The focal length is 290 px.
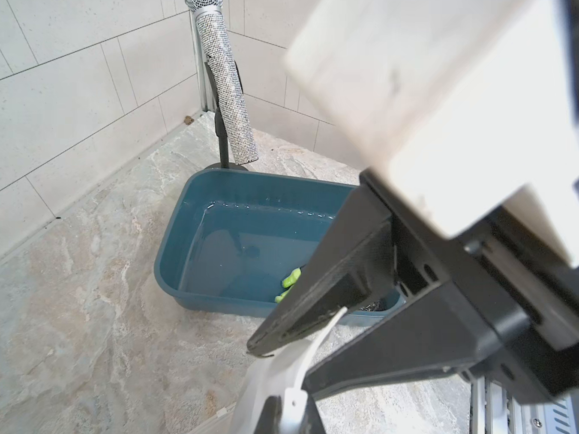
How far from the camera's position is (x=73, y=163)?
20.64 inches

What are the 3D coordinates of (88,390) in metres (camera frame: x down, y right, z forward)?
(0.194, -0.240, 0.332)

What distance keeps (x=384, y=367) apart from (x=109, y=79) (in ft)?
2.073

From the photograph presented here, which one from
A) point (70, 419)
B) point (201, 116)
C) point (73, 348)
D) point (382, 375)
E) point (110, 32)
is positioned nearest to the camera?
point (382, 375)

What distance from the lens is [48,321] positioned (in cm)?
37.8

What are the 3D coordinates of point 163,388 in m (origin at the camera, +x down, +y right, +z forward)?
(0.199, -0.156, 0.342)

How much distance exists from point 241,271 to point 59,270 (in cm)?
26.5

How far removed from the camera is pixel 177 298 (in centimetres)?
38.5

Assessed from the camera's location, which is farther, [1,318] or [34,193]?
[34,193]

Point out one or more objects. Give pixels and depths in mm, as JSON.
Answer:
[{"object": "zipper strip", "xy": [323, 332], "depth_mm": 110}]

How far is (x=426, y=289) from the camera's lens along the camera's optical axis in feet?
0.306

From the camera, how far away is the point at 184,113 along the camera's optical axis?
0.736m

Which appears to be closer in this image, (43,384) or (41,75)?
(43,384)

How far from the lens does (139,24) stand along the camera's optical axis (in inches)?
22.10

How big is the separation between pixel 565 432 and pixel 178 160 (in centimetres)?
76.1

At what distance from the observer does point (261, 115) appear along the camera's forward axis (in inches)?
30.47

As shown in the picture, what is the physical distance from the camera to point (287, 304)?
121mm

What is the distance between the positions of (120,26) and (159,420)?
0.584 metres
